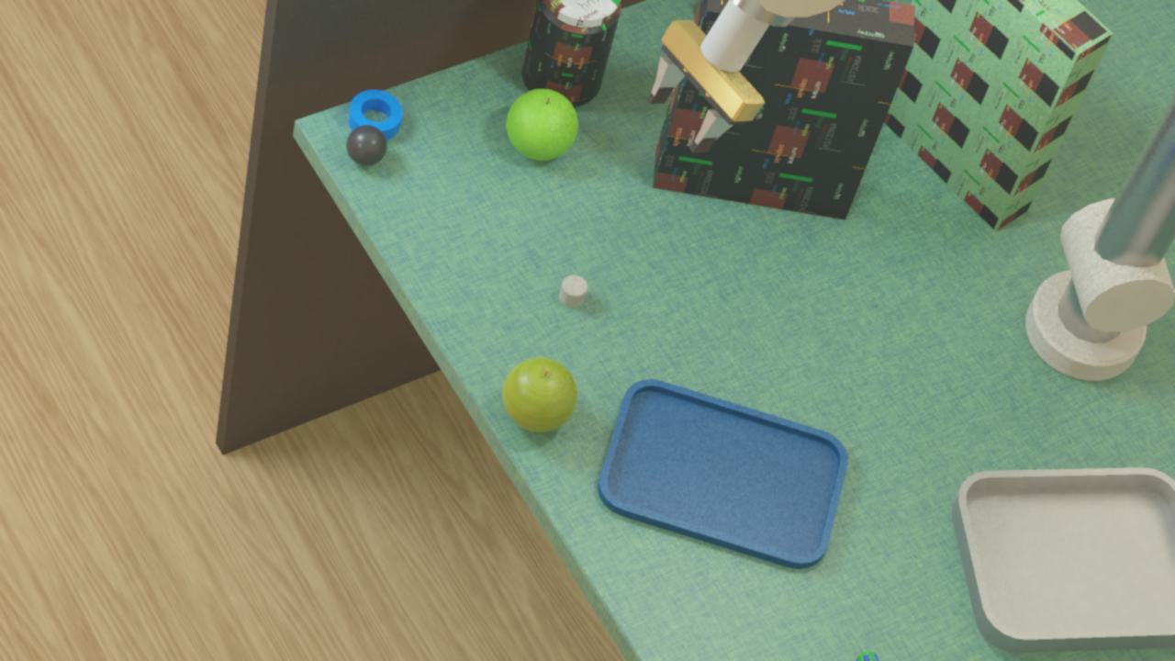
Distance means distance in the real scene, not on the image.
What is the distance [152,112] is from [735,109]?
60.47 inches

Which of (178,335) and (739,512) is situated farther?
(178,335)

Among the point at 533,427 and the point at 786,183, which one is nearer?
the point at 533,427

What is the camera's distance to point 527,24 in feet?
10.675

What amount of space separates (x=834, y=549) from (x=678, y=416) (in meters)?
0.207

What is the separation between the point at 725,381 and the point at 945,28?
1.439 ft

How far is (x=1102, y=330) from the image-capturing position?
2985 mm

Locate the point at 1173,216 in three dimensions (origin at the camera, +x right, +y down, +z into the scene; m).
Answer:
(0.572, -0.111, 2.859)

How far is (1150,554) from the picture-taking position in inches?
115.46

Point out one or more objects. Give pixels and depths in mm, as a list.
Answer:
- tray [723,474]: 2902 mm

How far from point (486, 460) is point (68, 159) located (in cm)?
70.3

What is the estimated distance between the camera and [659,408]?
2.935 metres

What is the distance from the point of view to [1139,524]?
295.1 centimetres

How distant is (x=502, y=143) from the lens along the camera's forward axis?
3.099 m

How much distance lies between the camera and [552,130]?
9.987ft

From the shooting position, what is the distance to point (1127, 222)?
2.886 metres

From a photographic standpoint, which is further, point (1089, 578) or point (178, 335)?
point (178, 335)

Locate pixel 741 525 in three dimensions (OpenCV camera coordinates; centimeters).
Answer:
(15.1, 19.1, 287.1)
